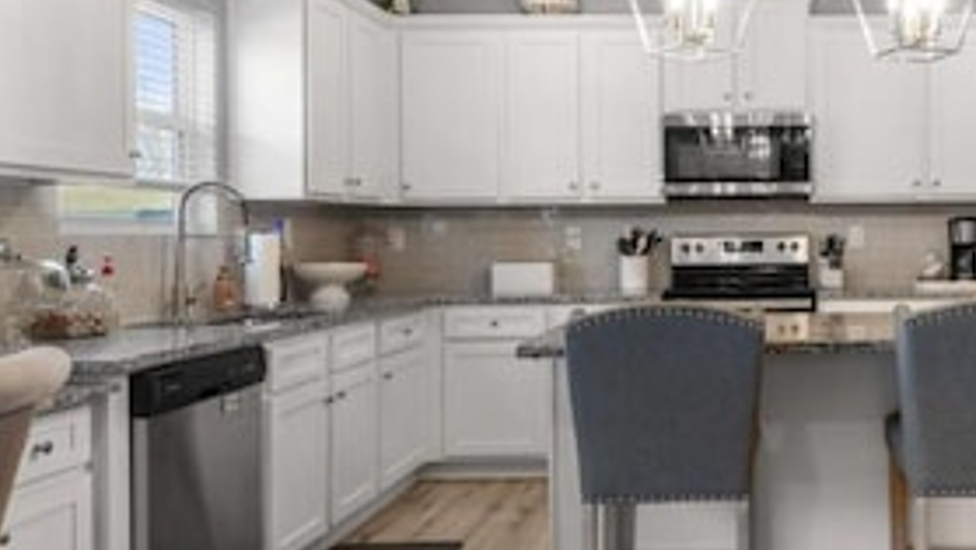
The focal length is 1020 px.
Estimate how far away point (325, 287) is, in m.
4.574
